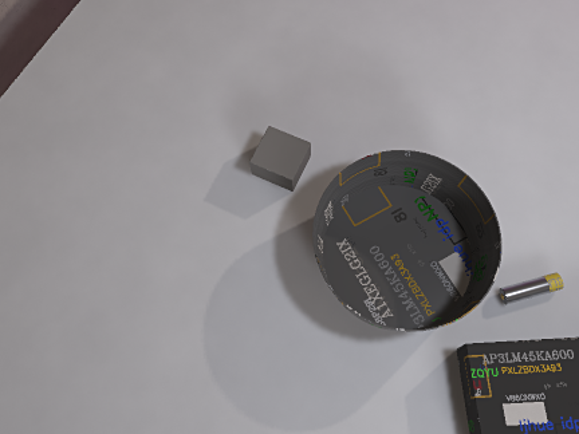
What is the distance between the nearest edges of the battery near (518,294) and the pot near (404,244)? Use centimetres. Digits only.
2
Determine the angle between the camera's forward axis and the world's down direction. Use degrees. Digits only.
19
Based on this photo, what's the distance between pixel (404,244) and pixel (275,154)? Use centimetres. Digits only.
14
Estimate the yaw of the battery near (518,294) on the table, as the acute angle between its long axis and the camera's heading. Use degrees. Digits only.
80
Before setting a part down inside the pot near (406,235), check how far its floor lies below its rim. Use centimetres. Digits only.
6
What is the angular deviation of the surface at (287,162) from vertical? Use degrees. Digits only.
90
